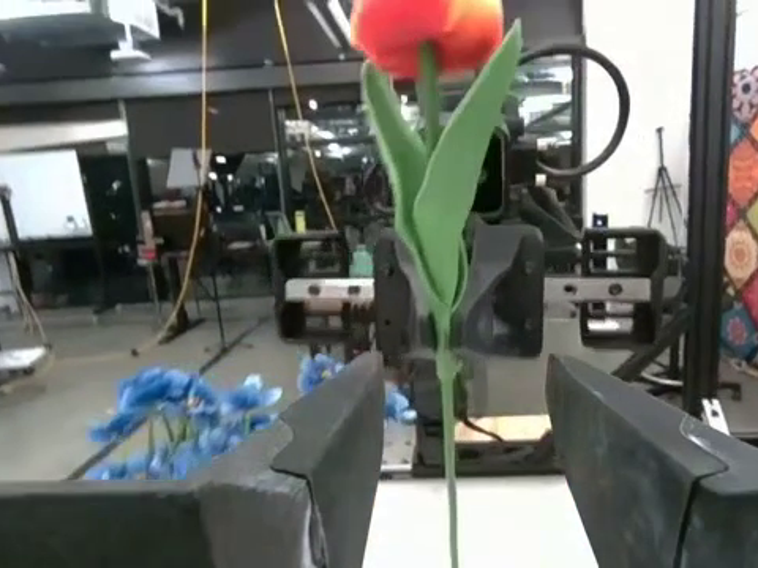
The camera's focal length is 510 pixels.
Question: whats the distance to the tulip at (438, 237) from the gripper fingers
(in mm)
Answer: Estimated at 53 mm.

